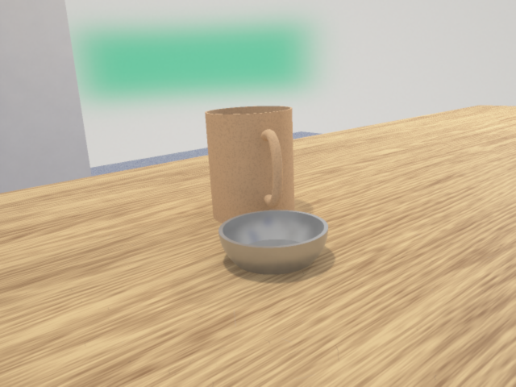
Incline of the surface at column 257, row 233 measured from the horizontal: 60 degrees
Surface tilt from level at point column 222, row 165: 90 degrees
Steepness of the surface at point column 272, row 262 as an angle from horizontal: 69 degrees
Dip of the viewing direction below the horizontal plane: 16 degrees
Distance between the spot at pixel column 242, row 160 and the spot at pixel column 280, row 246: 0.137 m
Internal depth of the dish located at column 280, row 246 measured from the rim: 0.025 m
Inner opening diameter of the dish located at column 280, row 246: 0.087 m
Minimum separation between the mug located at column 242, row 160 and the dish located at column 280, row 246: 0.013 m
